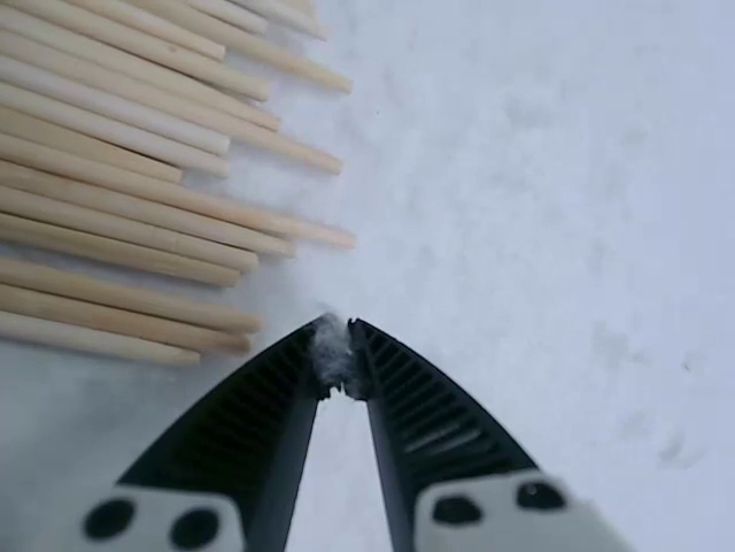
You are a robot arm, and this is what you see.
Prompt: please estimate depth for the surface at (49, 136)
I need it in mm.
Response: I'd say 122 millimeters.

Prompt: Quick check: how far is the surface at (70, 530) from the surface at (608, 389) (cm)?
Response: Roughly 16.3 centimeters in a straight line.

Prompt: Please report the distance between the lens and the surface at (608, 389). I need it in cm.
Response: 18.0 centimeters or so.

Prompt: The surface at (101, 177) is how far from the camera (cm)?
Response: The surface at (101, 177) sits about 12.6 centimeters away.

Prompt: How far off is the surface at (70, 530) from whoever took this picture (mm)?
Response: It's about 72 millimeters away.

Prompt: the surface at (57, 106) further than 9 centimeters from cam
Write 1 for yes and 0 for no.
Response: 1

